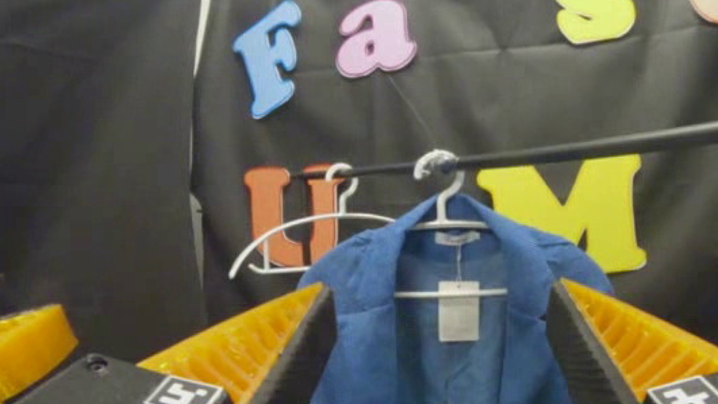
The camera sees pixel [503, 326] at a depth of 0.51 m.
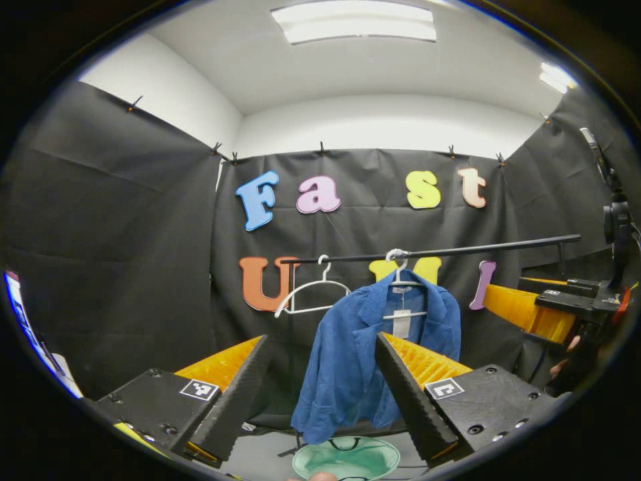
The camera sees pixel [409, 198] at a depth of 0.95 m.
